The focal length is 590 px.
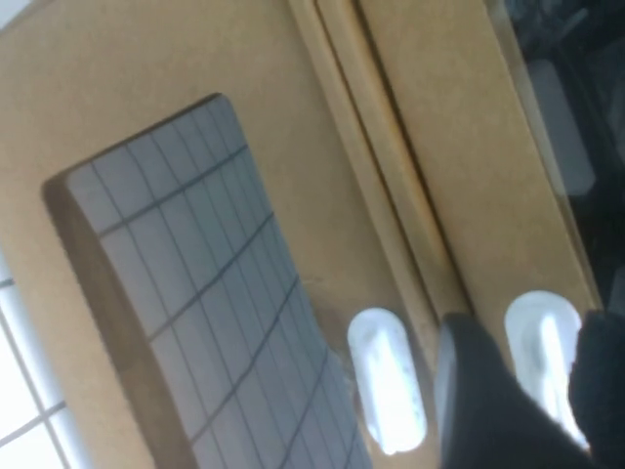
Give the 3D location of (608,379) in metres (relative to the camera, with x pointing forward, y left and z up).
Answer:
(0.107, -0.054, -0.025)

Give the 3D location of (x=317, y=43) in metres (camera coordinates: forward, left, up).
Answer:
(0.138, -0.003, 0.046)

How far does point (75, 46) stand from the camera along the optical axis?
0.172m

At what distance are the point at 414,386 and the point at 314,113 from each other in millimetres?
75

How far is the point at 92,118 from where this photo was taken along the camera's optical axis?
0.176 metres

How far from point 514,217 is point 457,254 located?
0.016m

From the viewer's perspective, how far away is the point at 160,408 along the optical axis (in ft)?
0.653

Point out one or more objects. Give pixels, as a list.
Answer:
- window (195,292)

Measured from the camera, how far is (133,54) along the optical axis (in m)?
0.163

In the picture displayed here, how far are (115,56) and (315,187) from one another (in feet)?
0.226

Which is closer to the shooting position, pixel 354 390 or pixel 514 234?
pixel 514 234

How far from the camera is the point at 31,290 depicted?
0.204 meters

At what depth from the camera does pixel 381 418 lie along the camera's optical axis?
15.8 centimetres

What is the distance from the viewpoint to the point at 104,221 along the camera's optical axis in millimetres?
192

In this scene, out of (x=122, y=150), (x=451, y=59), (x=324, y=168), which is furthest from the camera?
(x=122, y=150)

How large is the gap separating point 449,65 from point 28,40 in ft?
0.418

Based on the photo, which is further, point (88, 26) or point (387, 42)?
point (88, 26)

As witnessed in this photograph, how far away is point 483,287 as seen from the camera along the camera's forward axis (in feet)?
0.452
